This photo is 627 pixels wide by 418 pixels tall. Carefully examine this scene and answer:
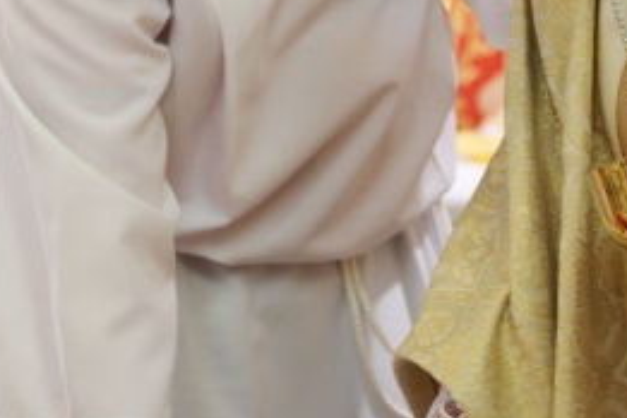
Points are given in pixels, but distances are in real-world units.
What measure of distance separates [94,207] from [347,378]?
0.56m

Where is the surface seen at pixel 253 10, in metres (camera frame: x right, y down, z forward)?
(-0.08, -0.25, 3.01)

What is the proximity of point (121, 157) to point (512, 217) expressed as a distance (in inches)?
19.2

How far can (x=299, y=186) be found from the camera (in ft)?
10.2

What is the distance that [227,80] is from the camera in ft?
9.89

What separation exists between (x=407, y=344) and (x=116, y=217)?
1.28 feet

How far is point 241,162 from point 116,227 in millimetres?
216

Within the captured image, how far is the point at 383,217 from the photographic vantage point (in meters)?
3.18

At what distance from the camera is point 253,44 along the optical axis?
9.88ft

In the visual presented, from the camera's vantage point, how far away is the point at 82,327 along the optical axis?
2.92 meters

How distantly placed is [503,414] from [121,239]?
513 millimetres

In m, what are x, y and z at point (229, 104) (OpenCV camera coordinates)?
(-0.11, -0.13, 3.02)

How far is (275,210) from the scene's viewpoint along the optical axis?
3.11 metres

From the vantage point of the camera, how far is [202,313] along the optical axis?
3170mm

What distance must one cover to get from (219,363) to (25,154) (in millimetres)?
429

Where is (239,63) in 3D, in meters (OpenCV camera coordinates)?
(-0.09, -0.18, 3.01)

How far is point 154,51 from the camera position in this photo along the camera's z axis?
2979mm

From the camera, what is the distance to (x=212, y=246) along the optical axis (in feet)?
10.2
